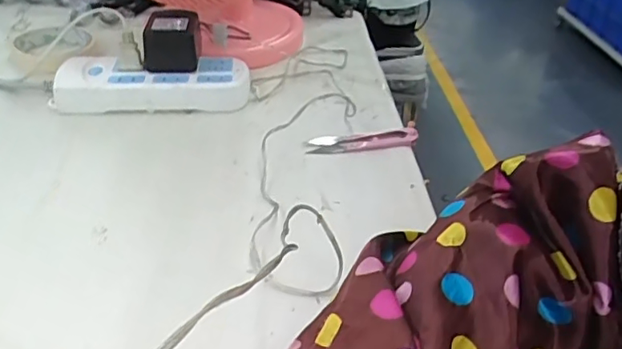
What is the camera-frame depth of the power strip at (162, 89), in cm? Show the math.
Edge pixels: (53, 84), (250, 84)
Real size across the line of sight ≈ 19.9 cm
Size in the image = 250 - 53 = 197 px
Focal length ≈ 550 px
Depth = focal length × real size / size in the image = 550 × 19.9 / 197 = 55.6 cm
